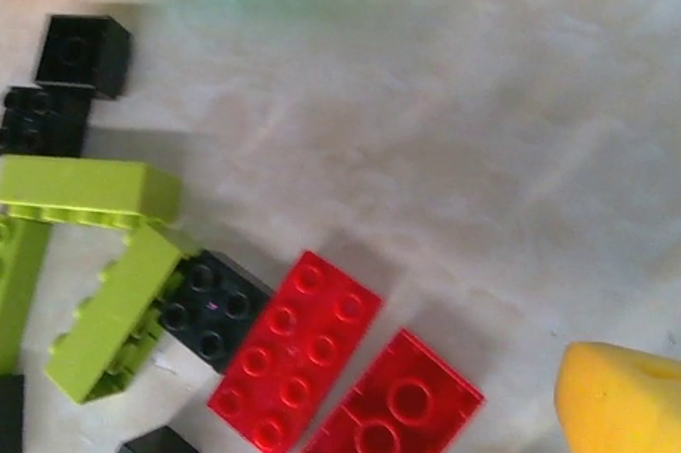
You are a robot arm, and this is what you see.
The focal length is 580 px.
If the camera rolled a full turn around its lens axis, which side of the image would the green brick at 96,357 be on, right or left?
left
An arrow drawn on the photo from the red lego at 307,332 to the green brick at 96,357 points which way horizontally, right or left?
left
